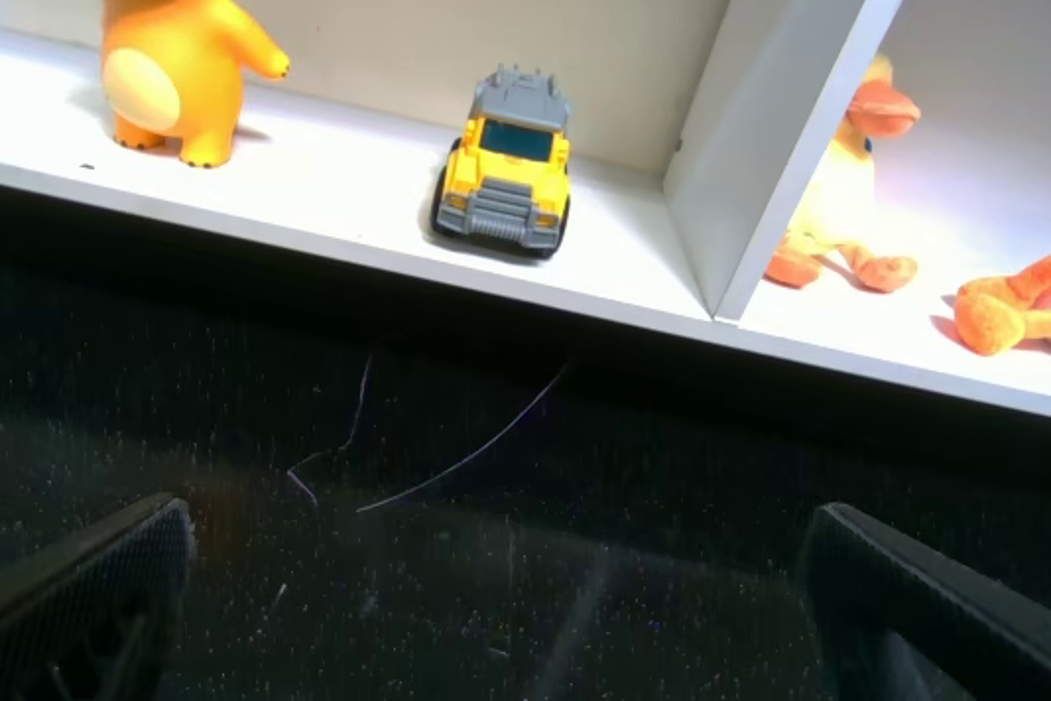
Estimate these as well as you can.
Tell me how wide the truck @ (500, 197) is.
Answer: 0.053 metres
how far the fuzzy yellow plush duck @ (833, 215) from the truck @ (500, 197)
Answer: 0.193 metres
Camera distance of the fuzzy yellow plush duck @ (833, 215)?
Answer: 0.336 metres
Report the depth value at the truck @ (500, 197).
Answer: 0.269 metres
